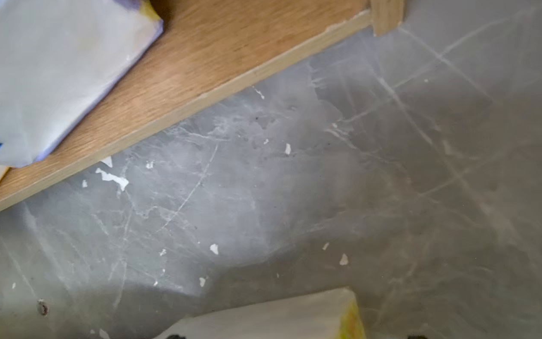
**Question:** How much further from the lens than the spot at pixel <427, 76> is the spot at pixel <240, 233>?
**Answer:** The spot at pixel <240, 233> is farther by 2.8 centimeters.

**Question:** How much further from the lens than the spot at pixel <57, 4> is the spot at pixel <83, 171>?
**Answer:** The spot at pixel <83, 171> is farther by 8.2 centimeters.

**Question:** How much further from the lens than the spot at pixel <535, 116> is the spot at pixel <131, 303>?
**Answer:** The spot at pixel <131, 303> is farther by 6.6 centimeters.

**Question:** Report the depth value at the spot at pixel <245, 203>.
**Answer:** Around 14.2 centimeters.

